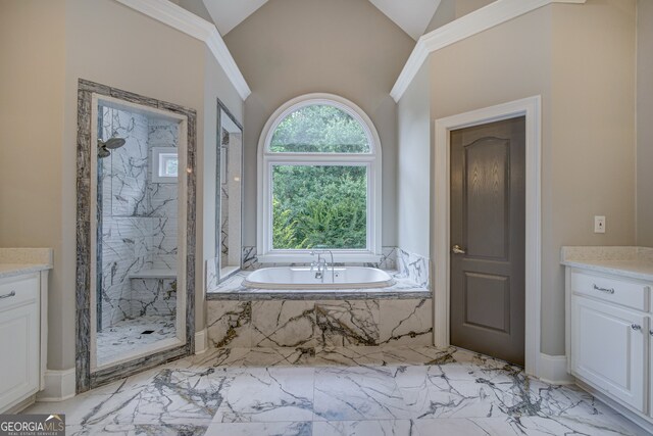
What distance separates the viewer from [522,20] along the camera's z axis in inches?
94.3

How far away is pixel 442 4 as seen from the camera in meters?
3.14

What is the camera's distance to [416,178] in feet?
10.6

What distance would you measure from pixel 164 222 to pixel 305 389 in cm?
275

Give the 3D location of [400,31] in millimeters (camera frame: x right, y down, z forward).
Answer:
(903, -2279, 3938)

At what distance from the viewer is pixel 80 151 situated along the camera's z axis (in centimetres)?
211

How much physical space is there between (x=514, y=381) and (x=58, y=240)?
126 inches

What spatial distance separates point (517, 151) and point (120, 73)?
9.78 ft

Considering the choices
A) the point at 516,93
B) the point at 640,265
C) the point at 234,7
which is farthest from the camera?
the point at 234,7

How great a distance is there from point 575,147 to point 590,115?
248 millimetres

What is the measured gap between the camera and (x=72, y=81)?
2.07 m

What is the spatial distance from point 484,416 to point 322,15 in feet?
14.0

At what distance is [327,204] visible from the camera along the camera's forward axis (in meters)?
4.04

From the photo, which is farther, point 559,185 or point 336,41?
point 336,41

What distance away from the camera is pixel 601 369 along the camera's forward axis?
1984 millimetres

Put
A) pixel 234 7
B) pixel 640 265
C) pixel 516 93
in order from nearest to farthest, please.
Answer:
pixel 640 265
pixel 516 93
pixel 234 7

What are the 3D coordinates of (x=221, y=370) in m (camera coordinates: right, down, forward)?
(-0.78, 1.14, 2.42)

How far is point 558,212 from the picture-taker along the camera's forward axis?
7.52ft

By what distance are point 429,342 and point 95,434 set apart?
2.42m

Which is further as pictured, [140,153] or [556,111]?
[140,153]

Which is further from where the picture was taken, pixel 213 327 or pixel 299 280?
pixel 299 280

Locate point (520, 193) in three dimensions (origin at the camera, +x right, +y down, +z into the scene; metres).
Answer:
(1.50, -0.19, 2.49)

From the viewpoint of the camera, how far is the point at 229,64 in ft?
10.6
